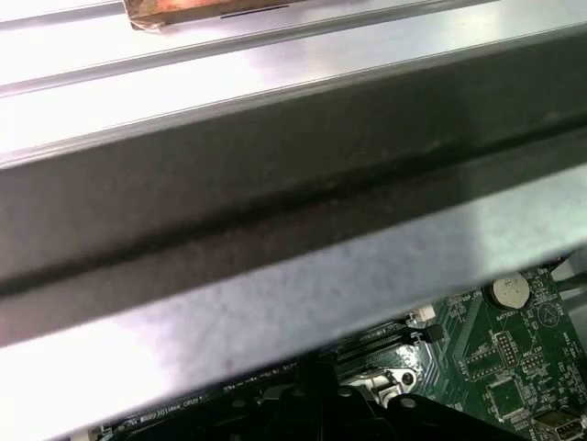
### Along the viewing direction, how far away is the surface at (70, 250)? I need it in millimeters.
about 25 millimeters

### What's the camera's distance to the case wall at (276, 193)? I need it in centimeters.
about 2.6 centimeters

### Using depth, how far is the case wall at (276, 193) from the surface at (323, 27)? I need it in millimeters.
about 242 millimeters

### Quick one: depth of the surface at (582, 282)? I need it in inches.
about 8.5 inches

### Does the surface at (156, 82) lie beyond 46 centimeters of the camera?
no

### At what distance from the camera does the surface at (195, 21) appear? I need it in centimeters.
about 22.1 centimeters

